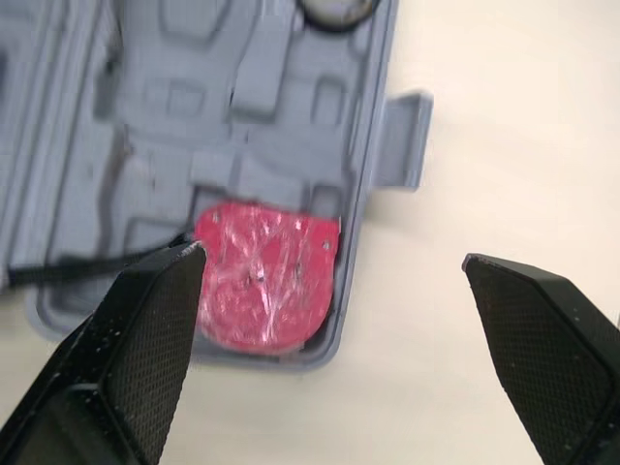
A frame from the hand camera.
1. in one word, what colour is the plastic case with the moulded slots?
grey
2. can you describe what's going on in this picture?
an open plastic case with lots of moulded slots lies on a pale surface, and most of the slots in view are empty. a rounded, shiny, scuffed object sits near one end, with a dark rod-like thing beside it. two dark textured gripper fingers reach in from the bottom corners.
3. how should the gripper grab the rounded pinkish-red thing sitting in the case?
by its sides, then lift straight up
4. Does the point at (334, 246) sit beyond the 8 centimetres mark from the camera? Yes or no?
Yes
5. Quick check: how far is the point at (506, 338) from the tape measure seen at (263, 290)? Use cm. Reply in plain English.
~9.0 centimetres
